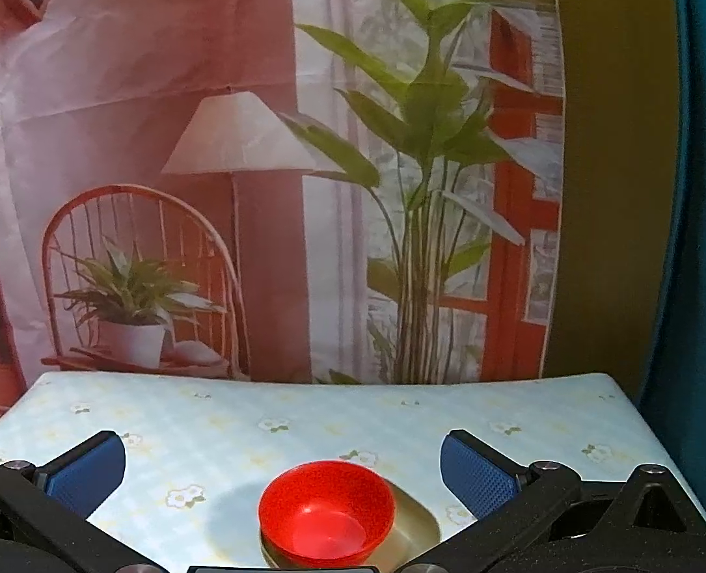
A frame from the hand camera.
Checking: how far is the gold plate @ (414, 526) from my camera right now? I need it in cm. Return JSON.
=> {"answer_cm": 42.0}
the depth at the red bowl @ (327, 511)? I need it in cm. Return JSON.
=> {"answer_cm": 43.4}
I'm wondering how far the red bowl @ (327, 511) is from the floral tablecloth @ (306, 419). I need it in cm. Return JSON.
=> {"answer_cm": 21.9}
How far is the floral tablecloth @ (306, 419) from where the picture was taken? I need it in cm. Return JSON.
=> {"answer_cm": 64.6}
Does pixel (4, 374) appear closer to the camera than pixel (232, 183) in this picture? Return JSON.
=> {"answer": false}
